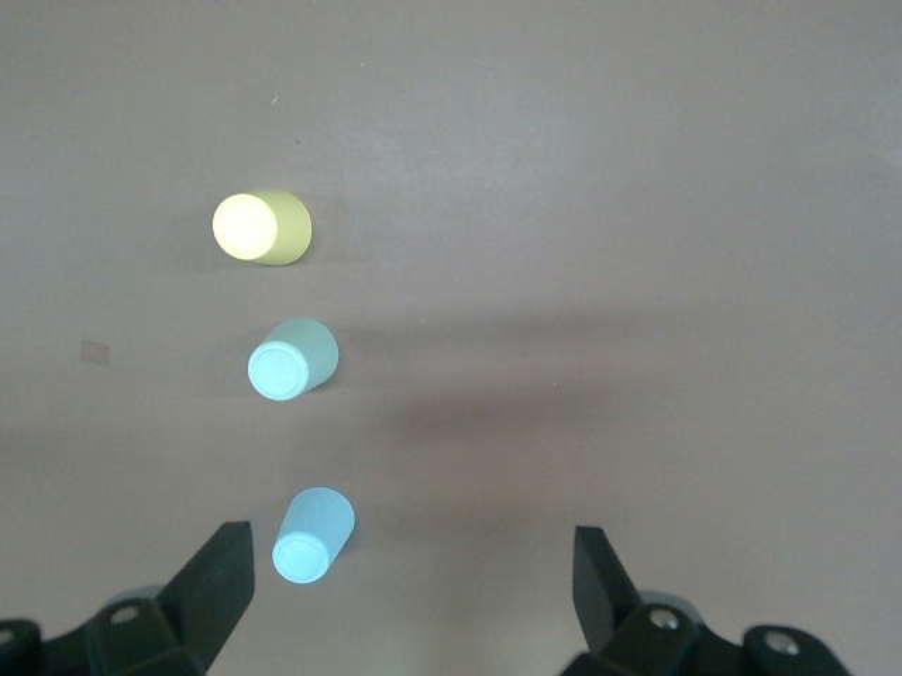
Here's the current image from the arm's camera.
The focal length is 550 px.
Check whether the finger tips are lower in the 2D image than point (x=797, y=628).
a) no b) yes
a
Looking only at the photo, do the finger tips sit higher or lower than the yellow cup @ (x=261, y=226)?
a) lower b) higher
a
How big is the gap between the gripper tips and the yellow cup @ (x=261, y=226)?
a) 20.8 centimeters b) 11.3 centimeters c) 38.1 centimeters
c
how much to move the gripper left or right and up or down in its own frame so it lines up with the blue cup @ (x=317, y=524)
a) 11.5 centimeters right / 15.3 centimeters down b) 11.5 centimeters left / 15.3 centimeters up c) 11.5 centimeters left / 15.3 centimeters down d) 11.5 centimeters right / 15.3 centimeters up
c
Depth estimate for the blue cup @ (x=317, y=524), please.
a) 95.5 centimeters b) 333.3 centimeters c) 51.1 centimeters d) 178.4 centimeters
c
